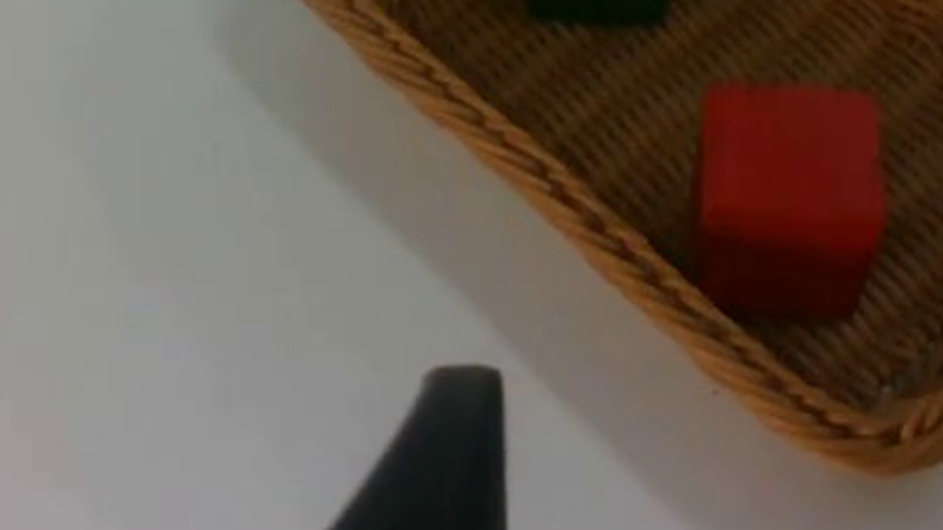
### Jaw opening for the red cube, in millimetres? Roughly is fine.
It measures about 51mm.

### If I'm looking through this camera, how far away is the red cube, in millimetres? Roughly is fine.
The red cube sits about 407mm away.

